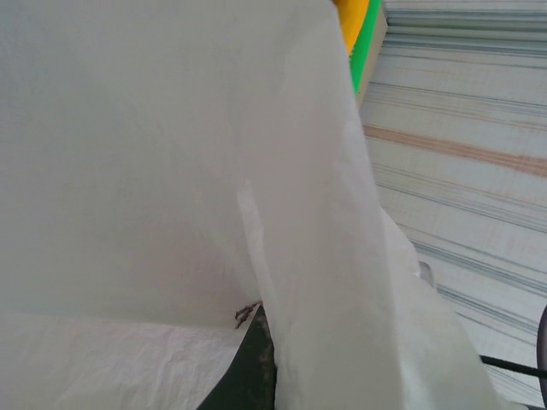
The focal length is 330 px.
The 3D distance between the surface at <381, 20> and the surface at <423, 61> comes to 13.7 cm.
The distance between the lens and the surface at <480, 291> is 67.6 cm.
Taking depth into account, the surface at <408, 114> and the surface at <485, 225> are 29.8 cm apart.
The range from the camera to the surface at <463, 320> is 68.7 cm.
